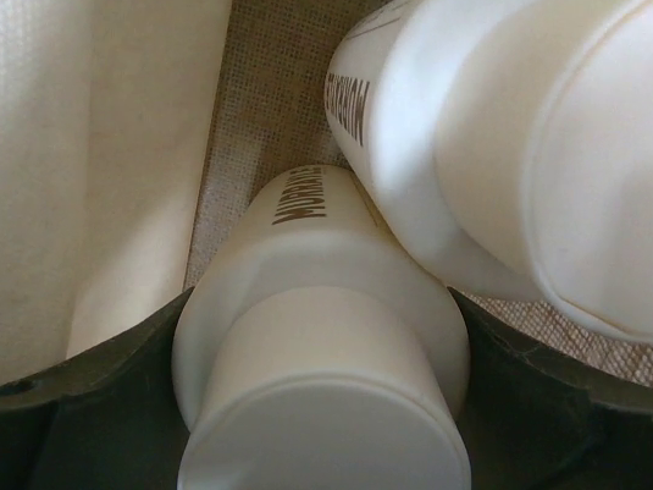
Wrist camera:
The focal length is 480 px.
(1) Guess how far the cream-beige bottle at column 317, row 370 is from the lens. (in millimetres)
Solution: The depth is 73mm.
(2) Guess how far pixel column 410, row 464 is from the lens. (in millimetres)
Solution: The depth is 75mm.
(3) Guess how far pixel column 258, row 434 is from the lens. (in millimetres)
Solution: The depth is 73mm.
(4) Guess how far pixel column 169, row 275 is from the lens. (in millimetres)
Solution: The depth is 207mm.
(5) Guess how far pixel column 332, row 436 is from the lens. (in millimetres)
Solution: The depth is 73mm.
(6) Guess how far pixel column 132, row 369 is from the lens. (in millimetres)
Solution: The depth is 89mm.
